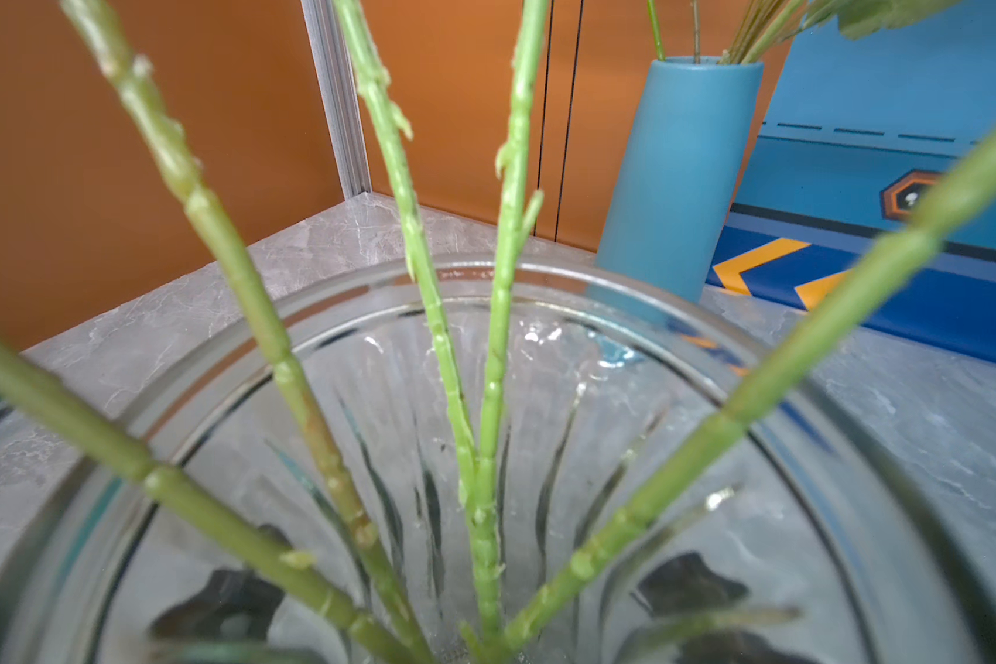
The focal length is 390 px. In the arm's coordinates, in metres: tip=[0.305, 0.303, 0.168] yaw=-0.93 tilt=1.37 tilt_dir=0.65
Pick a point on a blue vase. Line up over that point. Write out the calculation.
Blue vase: at (684, 152)
Going straight down, the gripper lands: below the image
Error right in the image ~ 0.161 m
Error up in the image ~ 0.246 m
Image right, in the arm's axes = (cos(yaw), sin(yaw)) = (cos(-0.93), sin(-0.93)) = (0.598, -0.802)
Image up, in the arm's axes = (-sin(yaw), cos(yaw)) = (0.802, 0.598)
Move = error right * image right + error up * image up = 0.161 * (0.598, -0.802) + 0.246 * (0.802, 0.598) = (0.294, 0.018) m
Goal = tip + move = (0.305, 0.303) + (0.294, 0.018) = (0.599, 0.321) m
Length of the move = sqrt(0.294**2 + 0.018**2) = 0.295 m
Already lined up (within 0.02 m)? 0.295 >= 0.02, so no
